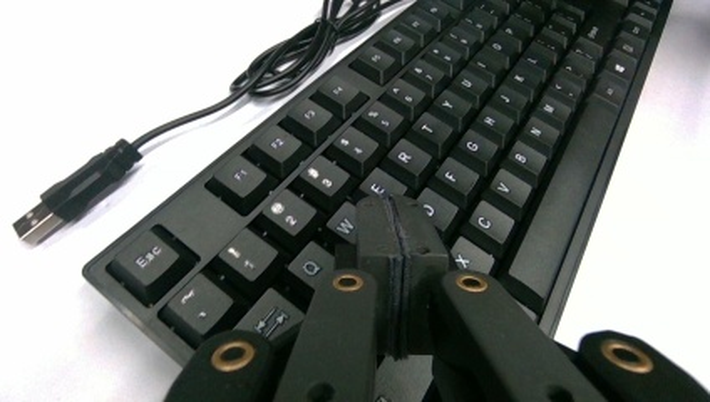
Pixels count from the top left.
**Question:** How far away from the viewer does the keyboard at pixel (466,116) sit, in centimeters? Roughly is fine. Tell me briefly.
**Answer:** 16 cm from the camera.

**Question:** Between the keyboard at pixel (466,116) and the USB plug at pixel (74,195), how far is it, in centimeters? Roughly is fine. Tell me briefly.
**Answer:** Estimated: 15 cm.

